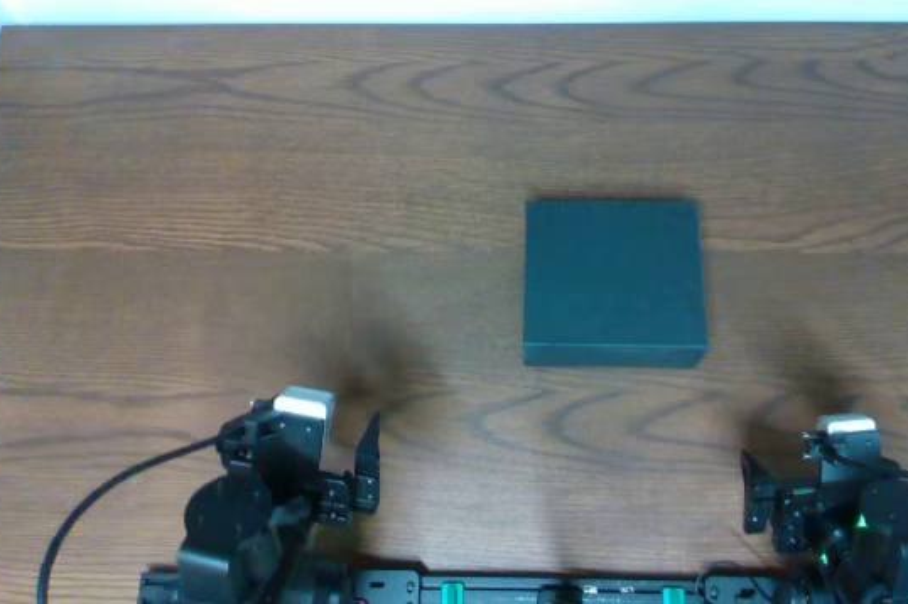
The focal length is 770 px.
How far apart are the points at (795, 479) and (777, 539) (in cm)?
5.6
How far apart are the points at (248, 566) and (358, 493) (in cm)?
15.0
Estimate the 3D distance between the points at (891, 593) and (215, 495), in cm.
48.3
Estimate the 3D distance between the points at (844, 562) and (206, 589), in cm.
48.5
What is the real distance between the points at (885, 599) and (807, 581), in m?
0.134
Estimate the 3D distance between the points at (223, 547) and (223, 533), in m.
0.010
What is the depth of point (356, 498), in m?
0.666
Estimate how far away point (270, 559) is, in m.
0.534
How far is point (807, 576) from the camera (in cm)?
68.8
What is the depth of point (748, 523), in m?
0.714
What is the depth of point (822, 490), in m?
0.675
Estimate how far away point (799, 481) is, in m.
0.686
